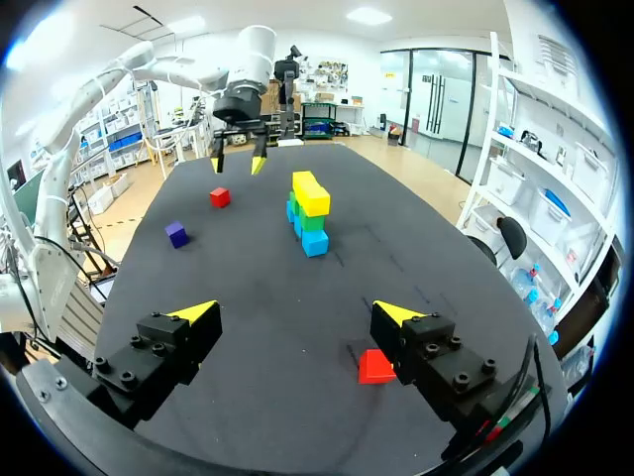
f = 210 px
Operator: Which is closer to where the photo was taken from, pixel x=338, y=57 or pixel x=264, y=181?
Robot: pixel x=264, y=181
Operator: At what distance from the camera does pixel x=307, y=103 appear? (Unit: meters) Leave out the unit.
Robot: 3.62
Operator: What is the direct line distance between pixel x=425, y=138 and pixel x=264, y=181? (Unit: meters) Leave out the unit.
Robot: 4.21
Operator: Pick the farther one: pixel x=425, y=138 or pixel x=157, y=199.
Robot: pixel x=425, y=138
